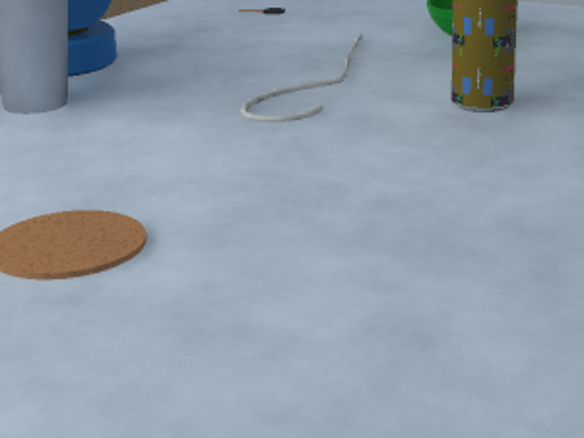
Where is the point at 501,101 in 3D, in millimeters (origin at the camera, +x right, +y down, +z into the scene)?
(176, -98, 894)

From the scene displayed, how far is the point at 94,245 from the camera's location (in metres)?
0.660

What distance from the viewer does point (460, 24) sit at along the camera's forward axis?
877 millimetres

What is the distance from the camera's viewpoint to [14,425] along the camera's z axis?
488mm

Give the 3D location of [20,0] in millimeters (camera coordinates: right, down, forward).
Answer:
(-226, -182, 890)

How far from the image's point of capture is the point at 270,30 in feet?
3.995

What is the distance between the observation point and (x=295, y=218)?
2.295ft

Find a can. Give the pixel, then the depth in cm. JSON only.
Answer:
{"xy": [484, 28], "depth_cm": 86.7}

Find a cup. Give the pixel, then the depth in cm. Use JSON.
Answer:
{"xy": [28, 37], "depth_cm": 90.6}

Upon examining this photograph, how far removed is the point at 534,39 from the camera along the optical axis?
1.135 meters

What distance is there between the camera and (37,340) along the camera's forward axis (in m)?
0.560

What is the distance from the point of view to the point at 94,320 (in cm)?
57.8

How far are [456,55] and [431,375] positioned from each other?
1.436 ft
